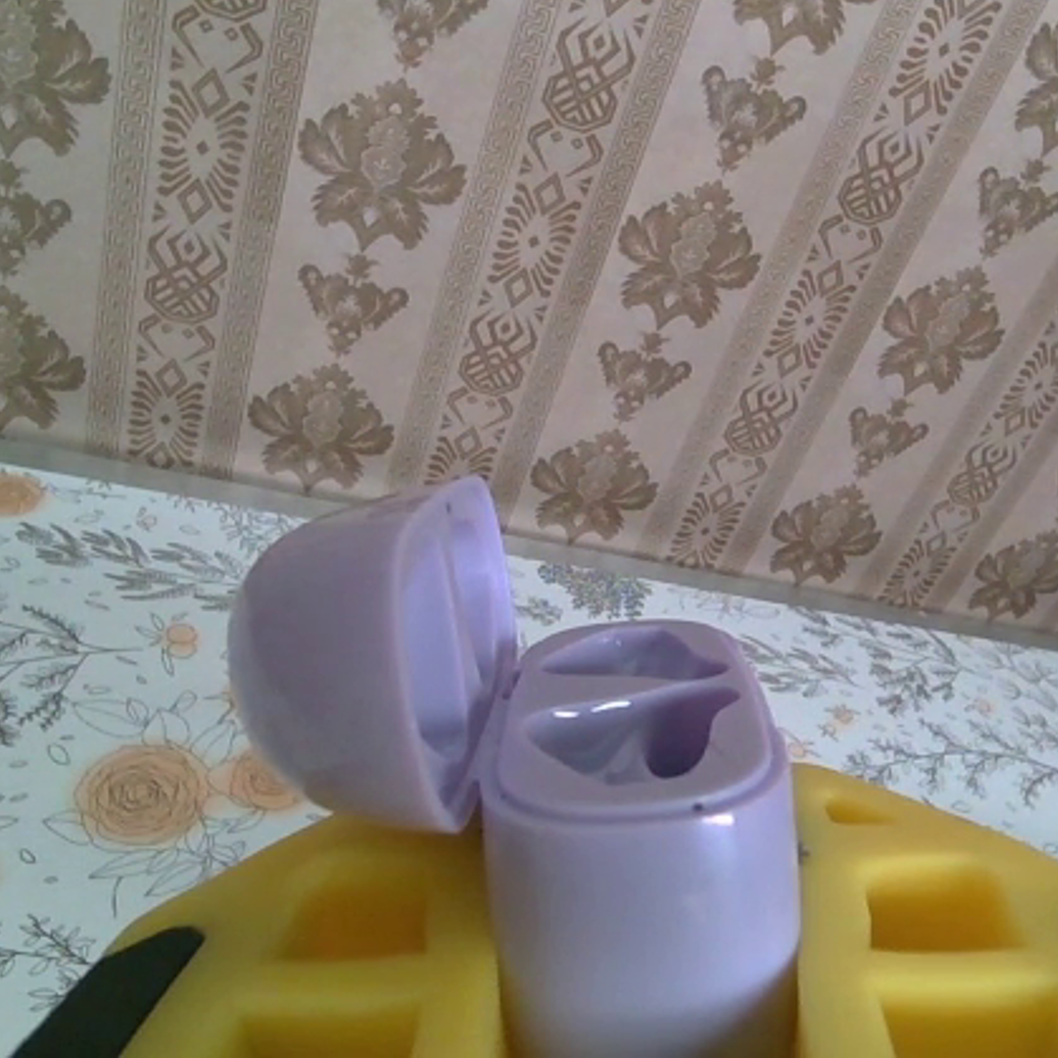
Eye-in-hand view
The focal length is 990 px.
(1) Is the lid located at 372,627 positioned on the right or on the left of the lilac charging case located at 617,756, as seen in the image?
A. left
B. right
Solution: A. left
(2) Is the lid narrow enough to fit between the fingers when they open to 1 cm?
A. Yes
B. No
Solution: B. No
